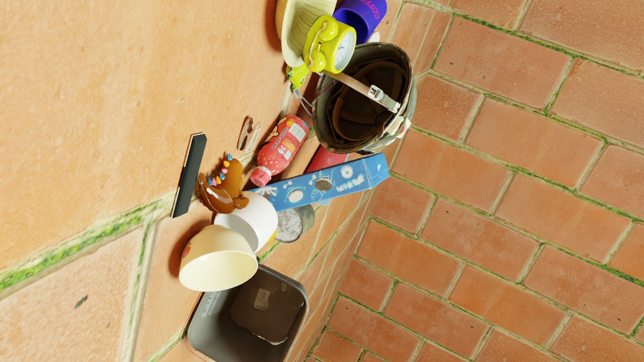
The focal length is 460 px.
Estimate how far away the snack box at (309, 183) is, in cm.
87.8
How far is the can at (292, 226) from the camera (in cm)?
104.5
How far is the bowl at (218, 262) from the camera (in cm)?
72.3
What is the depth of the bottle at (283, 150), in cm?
81.8
